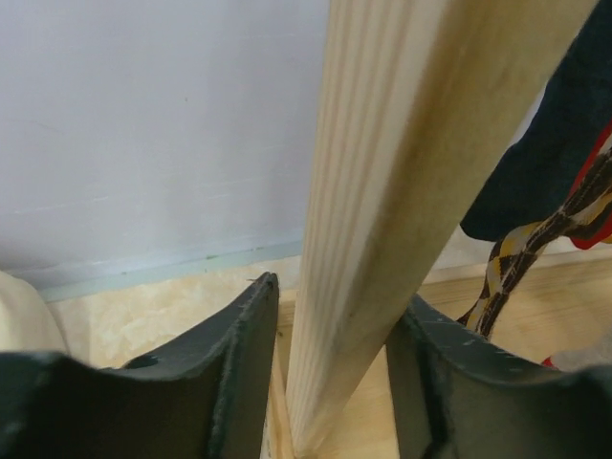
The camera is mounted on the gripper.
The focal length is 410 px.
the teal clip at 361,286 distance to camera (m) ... not in this picture
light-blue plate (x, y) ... no light-blue plate in view
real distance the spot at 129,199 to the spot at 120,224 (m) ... 0.036
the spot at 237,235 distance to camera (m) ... 0.486
